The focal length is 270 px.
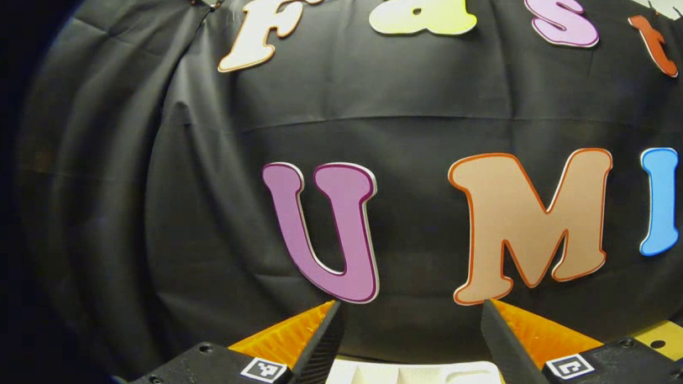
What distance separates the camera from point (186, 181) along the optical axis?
0.69 metres

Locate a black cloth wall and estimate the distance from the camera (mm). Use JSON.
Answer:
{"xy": [412, 102], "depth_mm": 505}

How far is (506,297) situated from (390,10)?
833 millimetres

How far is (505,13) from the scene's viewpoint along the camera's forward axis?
42.9 centimetres

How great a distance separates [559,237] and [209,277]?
84.2 centimetres

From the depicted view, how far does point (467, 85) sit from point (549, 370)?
22.21 inches

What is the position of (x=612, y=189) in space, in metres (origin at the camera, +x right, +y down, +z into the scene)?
(0.547, -0.001, 0.342)

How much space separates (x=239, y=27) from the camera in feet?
2.40

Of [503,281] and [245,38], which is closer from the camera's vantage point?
[503,281]

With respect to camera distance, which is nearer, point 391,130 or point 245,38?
point 391,130

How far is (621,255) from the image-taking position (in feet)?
1.07

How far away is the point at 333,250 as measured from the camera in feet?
1.75

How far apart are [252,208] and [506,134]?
1.928ft

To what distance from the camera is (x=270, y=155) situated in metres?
0.61

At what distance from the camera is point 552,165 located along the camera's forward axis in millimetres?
403

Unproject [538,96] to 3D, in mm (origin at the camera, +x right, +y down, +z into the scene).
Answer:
(397, -233, 417)

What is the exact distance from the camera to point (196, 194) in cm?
68.5
